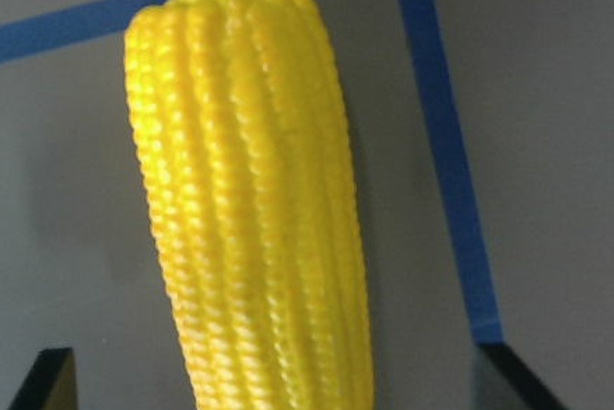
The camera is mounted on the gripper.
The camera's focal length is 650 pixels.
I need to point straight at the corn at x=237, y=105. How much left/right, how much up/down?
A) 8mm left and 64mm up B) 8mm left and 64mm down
A
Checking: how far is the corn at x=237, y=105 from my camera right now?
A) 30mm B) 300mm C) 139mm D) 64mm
C
